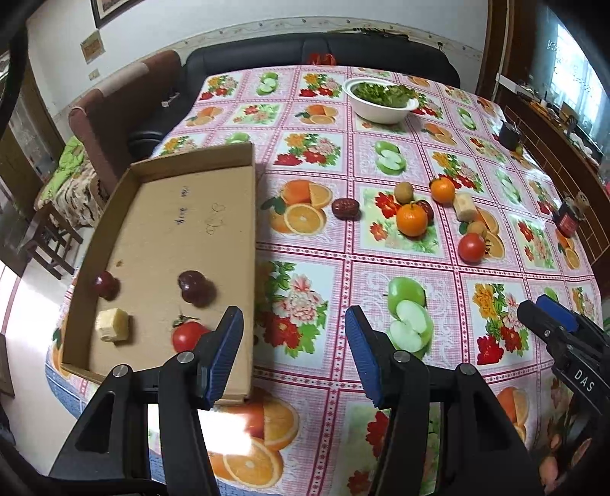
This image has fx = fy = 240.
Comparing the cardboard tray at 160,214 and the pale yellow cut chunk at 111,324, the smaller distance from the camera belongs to the pale yellow cut chunk.
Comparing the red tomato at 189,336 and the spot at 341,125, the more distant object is the spot at 341,125.
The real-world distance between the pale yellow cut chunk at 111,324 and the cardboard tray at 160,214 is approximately 15.8 cm.
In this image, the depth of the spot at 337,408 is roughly 14.9 cm.
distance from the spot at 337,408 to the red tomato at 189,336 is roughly 12.7 cm
